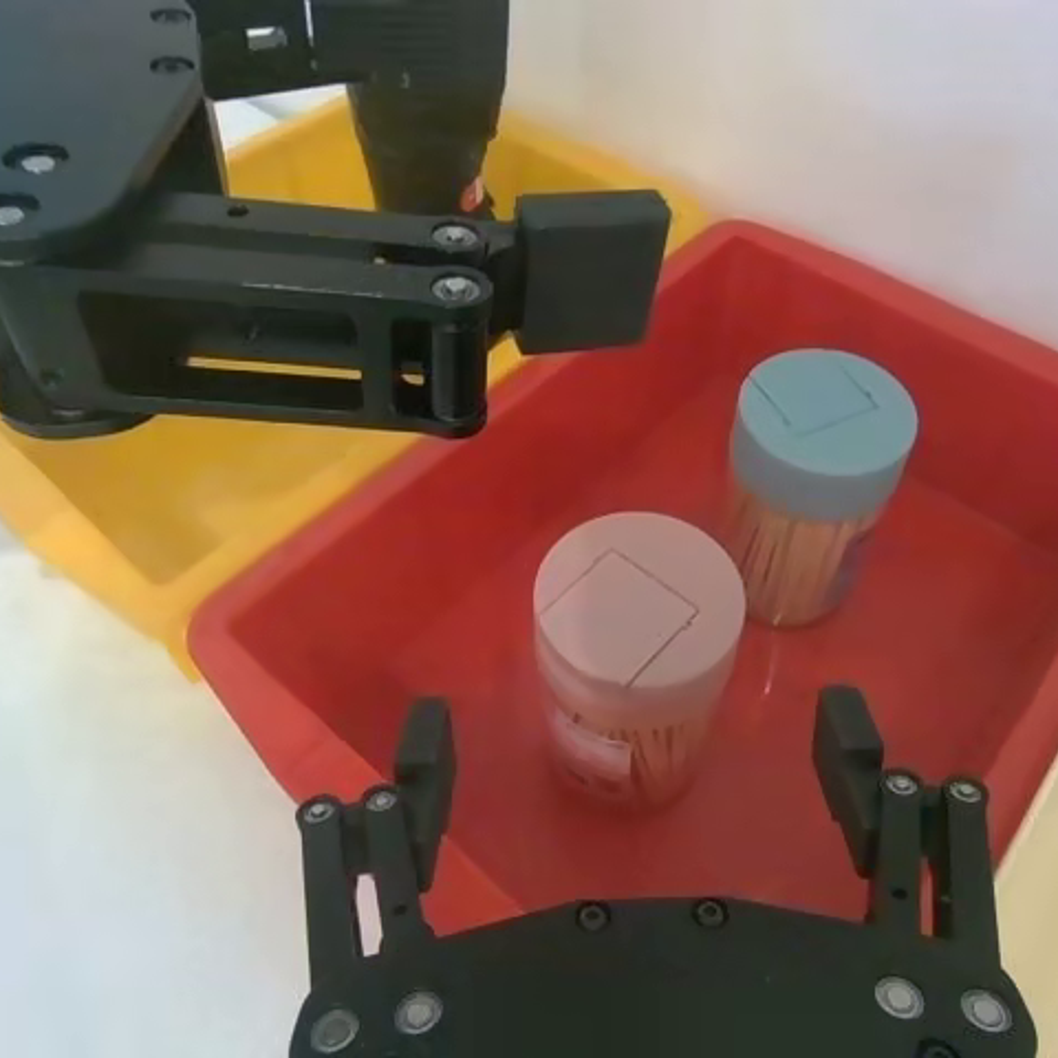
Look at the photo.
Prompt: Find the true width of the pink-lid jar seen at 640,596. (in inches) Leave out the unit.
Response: 1.8

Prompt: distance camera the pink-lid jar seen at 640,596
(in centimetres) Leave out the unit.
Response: 20.3

